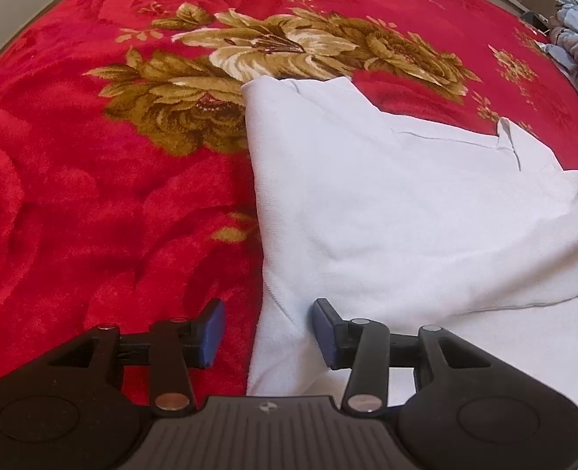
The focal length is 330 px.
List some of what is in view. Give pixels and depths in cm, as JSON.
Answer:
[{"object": "white shirt", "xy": [368, 215], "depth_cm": 19.5}, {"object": "red blanket", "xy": [59, 197], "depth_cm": 17.9}]

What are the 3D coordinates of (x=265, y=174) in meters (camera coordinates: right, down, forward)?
(-0.013, -0.033, 0.178)

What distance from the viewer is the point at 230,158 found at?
22.8 cm

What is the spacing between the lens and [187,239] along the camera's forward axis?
0.189 meters

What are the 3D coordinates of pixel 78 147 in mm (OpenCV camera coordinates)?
(-156, -65, 201)

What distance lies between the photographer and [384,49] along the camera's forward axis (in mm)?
384

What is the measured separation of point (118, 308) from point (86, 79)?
223 mm

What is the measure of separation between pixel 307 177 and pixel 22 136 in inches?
9.13

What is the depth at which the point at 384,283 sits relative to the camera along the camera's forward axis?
18.1 centimetres

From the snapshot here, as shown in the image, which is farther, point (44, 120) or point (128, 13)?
point (128, 13)

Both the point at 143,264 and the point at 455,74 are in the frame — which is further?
the point at 455,74

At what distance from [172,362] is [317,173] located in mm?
141

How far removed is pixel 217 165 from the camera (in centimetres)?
22.1

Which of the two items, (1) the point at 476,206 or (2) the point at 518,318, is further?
(1) the point at 476,206

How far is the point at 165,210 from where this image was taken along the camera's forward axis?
0.195m

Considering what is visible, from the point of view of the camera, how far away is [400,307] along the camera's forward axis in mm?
176

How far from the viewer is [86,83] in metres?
0.235

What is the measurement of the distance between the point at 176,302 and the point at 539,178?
1.305 feet
